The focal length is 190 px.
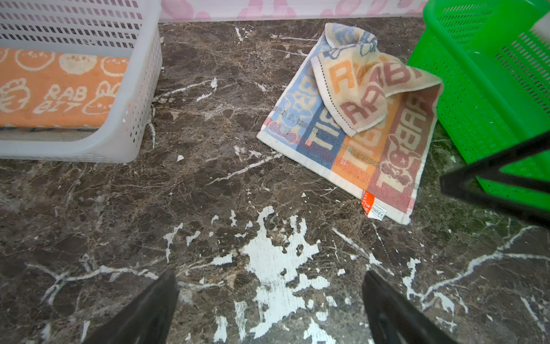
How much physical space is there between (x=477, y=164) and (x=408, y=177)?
17.5 centimetres

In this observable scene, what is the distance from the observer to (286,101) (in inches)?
13.38

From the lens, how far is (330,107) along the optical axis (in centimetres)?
33.4

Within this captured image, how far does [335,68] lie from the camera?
1.100ft

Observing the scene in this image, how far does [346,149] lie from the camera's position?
12.34 inches

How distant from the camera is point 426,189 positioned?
0.988 ft

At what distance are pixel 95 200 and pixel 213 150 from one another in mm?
165

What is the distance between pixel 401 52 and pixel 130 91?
0.50 m

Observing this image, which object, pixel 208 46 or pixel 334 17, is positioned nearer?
pixel 208 46

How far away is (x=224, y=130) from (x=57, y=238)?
0.25 metres

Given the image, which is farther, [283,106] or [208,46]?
[208,46]

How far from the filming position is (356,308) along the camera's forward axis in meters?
0.24

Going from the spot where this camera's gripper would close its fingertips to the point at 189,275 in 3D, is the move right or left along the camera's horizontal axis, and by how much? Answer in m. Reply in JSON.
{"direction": "left", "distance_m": 0.095}

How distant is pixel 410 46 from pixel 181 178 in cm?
52.6

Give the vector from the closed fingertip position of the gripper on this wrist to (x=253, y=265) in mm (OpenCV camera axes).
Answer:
(-17, 60, 151)

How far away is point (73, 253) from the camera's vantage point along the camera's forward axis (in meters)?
0.23

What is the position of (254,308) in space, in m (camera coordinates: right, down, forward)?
(-0.016, 0.152, 0.229)

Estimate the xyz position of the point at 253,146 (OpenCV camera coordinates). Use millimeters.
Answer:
(-23, -36, 304)

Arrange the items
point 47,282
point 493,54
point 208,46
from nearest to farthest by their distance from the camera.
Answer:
point 47,282
point 208,46
point 493,54

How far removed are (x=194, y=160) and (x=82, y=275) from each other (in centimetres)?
18.1

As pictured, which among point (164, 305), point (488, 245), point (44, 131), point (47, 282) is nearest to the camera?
point (164, 305)

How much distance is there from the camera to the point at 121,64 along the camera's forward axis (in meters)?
0.29

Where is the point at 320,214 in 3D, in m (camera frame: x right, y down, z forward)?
(0.075, 0.057, 0.274)

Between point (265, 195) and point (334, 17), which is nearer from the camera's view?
point (265, 195)

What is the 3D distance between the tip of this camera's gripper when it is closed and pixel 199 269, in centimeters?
17.8

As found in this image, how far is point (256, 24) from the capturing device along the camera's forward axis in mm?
406

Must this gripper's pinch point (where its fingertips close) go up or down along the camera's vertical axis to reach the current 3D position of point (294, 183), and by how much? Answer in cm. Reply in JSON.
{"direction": "up", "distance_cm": 3.4}
